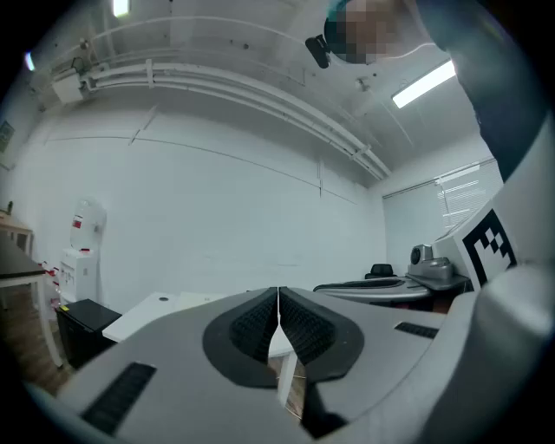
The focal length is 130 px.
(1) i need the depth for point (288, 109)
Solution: 123.0 centimetres
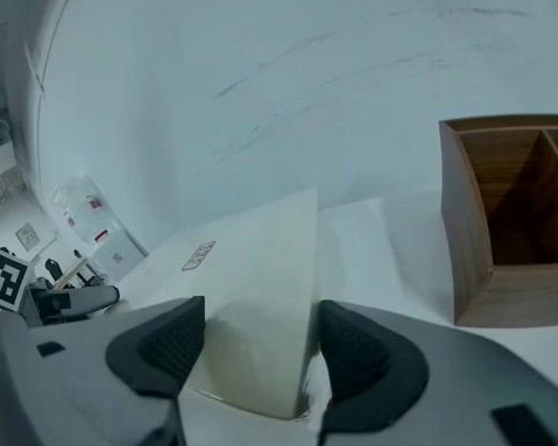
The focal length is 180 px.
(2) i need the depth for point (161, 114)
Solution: 45.0 centimetres
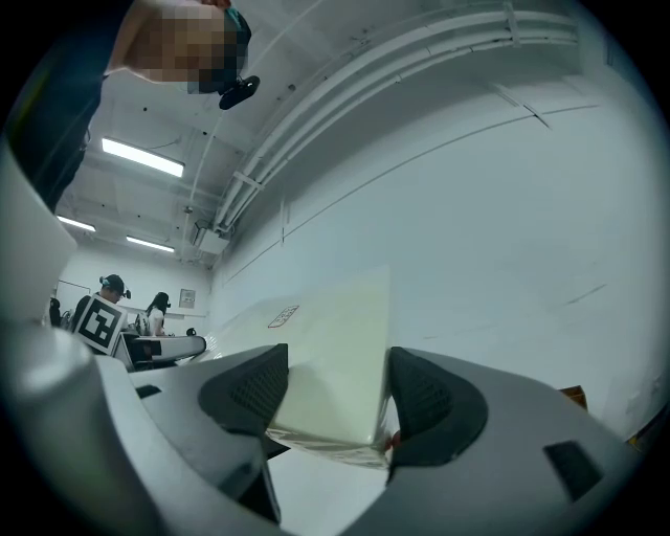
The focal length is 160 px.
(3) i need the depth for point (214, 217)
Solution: 262.5 centimetres
